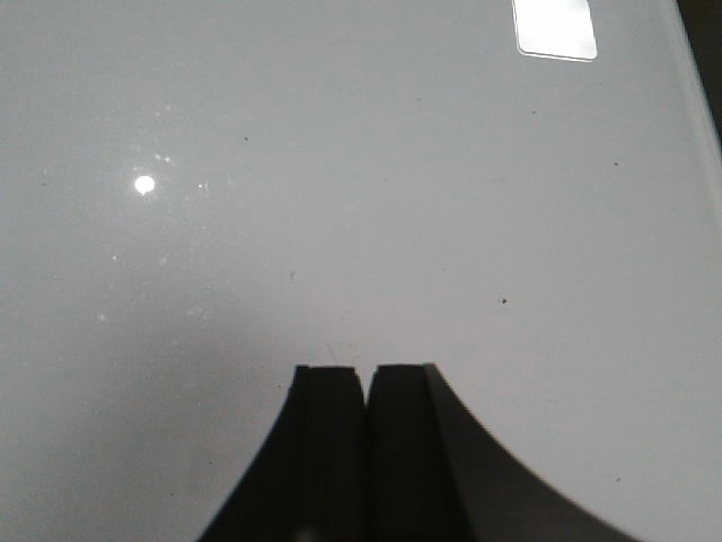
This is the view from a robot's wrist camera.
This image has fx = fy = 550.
How much farther away does the surface at [97, 49] sit than the surface at [411, 341]? -> 2.5 inches
How much farther away does the surface at [706, 298] sit than the surface at [18, 352]? -> 3.1 inches
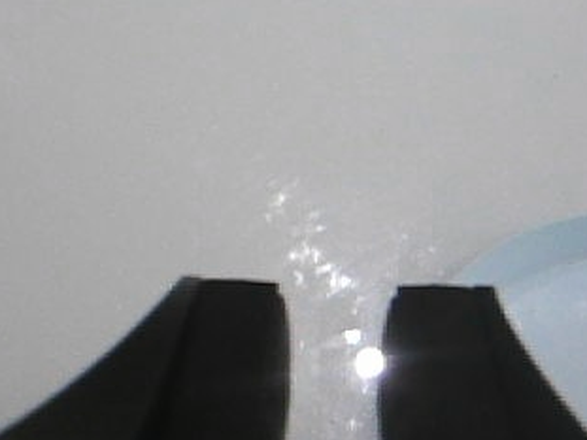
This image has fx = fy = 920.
How much farther away does the surface at [174, 127] sit than the surface at [363, 384]? -> 4.3 inches
